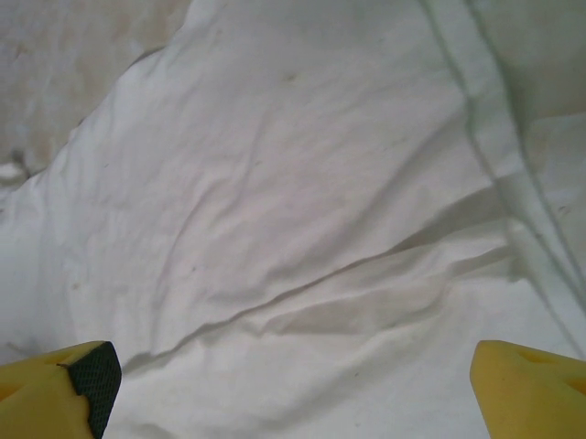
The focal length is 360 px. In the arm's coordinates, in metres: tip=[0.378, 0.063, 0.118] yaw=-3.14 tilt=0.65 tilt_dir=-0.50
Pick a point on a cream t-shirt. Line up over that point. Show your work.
Cream t-shirt: pixel (275, 183)
Going straight down, the gripper lands at: (409, 266)
Gap right in the image ≈ -0.081 m
Gap up in the image ≈ 0.039 m
Image right, in the arm's axes = (cos(yaw), sin(yaw)) = (cos(-3.14), sin(-3.14)) = (-1.000, -0.002)
Image up, in the arm's axes = (-sin(yaw), cos(yaw)) = (0.002, -1.000)
Move = gap right × image right + gap up × image up = -0.081 × (-1.000, -0.002) + 0.039 × (0.002, -1.000) = (0.081, -0.039) m
New position = tip + move = (0.378, 0.063) + (0.081, -0.039) = (0.459, 0.024) m
Distance to move = √(0.081² + (-0.039)²) = 0.090 m
Lined up before the move (within 0.02 m)? 0.090 ≥ 0.02, so no
